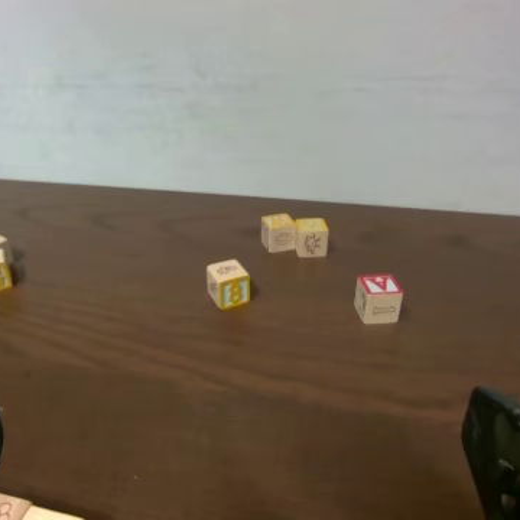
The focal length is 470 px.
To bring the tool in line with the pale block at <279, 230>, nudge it right.
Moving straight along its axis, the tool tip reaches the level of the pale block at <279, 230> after 38 cm.
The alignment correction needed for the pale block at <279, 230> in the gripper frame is 6 cm right and 10 cm down.
